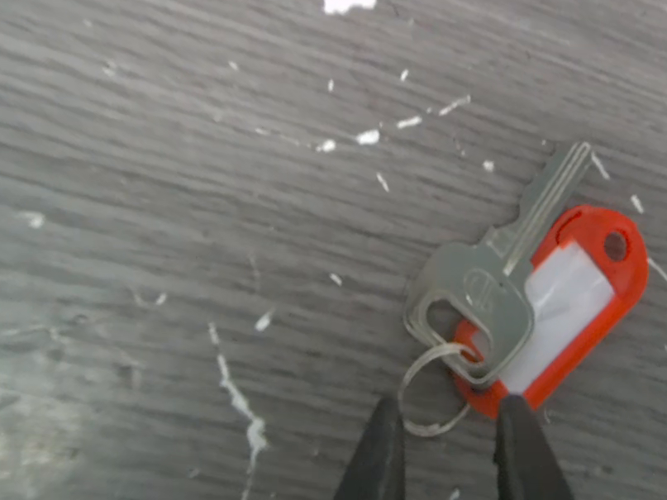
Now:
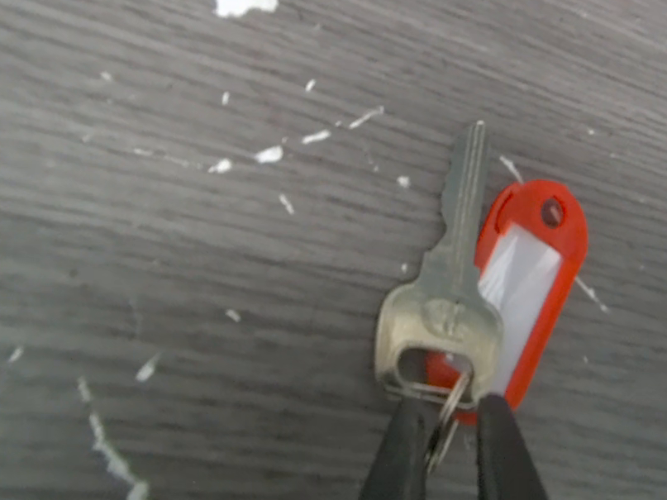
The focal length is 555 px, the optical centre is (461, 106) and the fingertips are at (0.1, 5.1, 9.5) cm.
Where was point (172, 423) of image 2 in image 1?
[284, 370]
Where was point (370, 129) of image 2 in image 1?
[458, 116]
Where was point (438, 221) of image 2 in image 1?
[516, 205]
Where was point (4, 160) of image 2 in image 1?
[153, 135]
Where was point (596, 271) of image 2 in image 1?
out of view
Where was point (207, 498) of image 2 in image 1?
[313, 439]
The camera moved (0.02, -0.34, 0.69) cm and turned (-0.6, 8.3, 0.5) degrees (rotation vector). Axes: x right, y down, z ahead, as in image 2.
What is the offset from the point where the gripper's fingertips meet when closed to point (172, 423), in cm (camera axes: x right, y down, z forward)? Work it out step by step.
Match in image 1: (284, 370)
Lens distortion: small
Corrected for the turn = (284, 370) rotated by (0.6, -8.3, -0.5) degrees = (194, 380)
Shift in y = 380 − 423 = -43 px
Pixels from centre = 380 − 106 = 274 px
Depth = (focal length × move down − pixels from centre × move ahead) / shift = (555 × (-0.34) − 274 × 0.69) / (-43) = (-188.7 − 189.06) / (-43) = -377.76 / (-43) = 8.8 cm
Right of the camera ≈ -4.6 cm
Down from the camera ≈ 4.7 cm
Offset = (right, down, depth) − fingertips = (-4.6, 4.7, 8.8) − (0.1, 5.1, 9.5) = (-4.7, -0.4, -0.7) cm
Between the fingers? maybe
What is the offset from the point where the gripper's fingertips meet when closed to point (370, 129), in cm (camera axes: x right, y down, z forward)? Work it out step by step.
Match in image 1: (458, 116)
Lens distortion: small
Corrected for the turn = (458, 116) rotated by (0.6, -8.3, -0.5) degrees = (377, 111)
Shift in y = 111 − 129 = -18 px
Pixels from centre = 111 − 106 = 5 px
Depth = (focal length × move down − pixels from centre × move ahead) / shift = (555 × (-0.34) − 5 × 0.69) / (-18) = (-188.7 − 3.45) / (-18) = -192.15 / (-18) = 10.7 cm
Right of the camera = (x − centre x) × depth / focal length = (370 − 461) × 10.7 / 555 = -1.8 cm
Down from the camera = (y − centre y) × depth / focal length = (129 − 106) × 10.7 / 555 = 0.4 cm
Offset = (right, down, depth) − fingertips = (-1.8, 0.4, 10.7) − (0.1, 5.1, 9.5) = (-1.9, -4.7, 1.2) cm
Between the fingers? no
